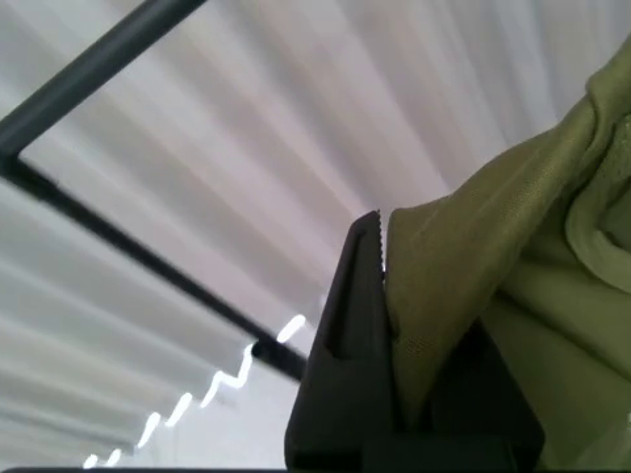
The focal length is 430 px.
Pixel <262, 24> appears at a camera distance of 0.935 m.
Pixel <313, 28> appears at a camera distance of 0.959 m.
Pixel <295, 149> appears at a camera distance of 1.144 m.
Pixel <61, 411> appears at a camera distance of 1.508 m.
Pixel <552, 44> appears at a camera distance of 1.092 m.
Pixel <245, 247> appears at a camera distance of 1.315 m.
